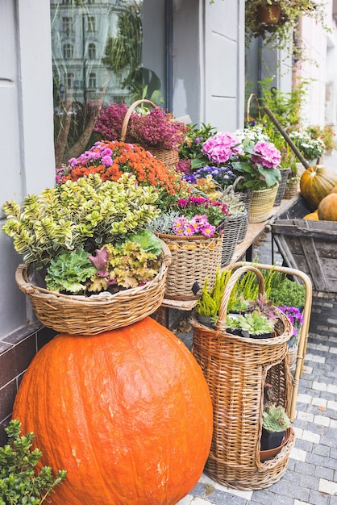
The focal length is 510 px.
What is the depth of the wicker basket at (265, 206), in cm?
455.5
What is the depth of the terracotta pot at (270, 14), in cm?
713.7
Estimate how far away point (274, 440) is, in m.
2.660
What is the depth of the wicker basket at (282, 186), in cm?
535.9
